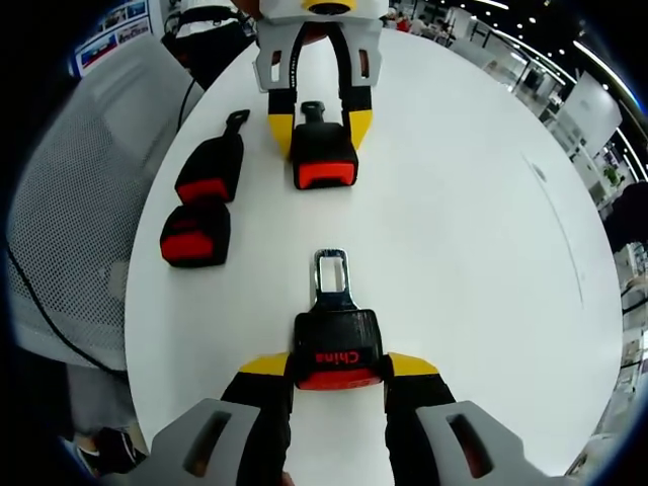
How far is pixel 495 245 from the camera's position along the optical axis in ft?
0.591

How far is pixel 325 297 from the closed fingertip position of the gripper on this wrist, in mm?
36

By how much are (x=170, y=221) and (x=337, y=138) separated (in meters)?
0.153

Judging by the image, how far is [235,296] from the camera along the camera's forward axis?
143 mm

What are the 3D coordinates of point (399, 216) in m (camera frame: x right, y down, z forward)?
(0.060, -0.030, 0.180)

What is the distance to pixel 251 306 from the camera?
142 mm

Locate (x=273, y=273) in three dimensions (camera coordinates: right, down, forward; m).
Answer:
(-0.041, 0.017, 0.152)

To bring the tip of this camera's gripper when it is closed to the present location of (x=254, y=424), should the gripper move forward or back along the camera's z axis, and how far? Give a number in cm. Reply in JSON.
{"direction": "back", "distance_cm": 7.9}

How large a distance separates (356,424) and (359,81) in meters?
0.272

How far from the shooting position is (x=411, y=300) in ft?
0.500

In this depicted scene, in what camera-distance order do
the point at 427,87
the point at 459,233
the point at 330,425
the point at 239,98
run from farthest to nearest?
the point at 427,87 > the point at 239,98 > the point at 459,233 > the point at 330,425

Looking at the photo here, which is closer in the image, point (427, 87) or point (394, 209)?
point (394, 209)

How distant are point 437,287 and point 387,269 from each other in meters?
0.046

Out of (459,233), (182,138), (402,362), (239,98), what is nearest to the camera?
(402,362)

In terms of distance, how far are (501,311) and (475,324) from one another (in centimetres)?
4.1

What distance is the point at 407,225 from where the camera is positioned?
17.7cm

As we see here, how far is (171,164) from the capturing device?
18.9cm

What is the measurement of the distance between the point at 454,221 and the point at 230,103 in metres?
0.338

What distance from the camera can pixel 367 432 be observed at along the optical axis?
0.367 feet

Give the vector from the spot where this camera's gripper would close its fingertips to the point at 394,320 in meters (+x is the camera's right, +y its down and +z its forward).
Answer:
(0.042, -0.011, 0.020)

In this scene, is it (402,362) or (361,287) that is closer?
(402,362)

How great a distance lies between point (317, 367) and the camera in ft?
0.341

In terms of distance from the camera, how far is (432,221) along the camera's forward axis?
0.182m

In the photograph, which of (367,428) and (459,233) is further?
(459,233)

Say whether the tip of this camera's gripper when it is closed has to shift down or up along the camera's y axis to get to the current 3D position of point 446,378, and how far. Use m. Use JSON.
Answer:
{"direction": "down", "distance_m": 0.038}

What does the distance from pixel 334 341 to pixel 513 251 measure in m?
0.225

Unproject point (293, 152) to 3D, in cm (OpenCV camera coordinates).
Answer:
(-3.2, -8.5, 17.0)
